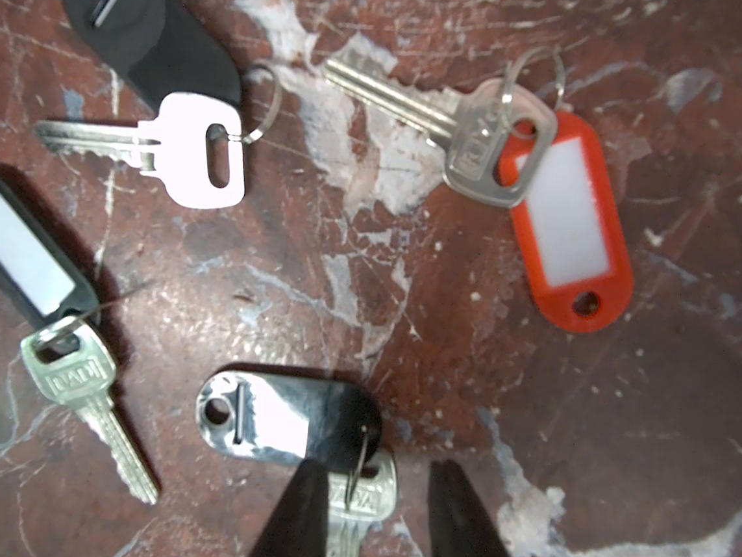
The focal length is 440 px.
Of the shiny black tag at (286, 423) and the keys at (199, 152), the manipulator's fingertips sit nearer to the shiny black tag.
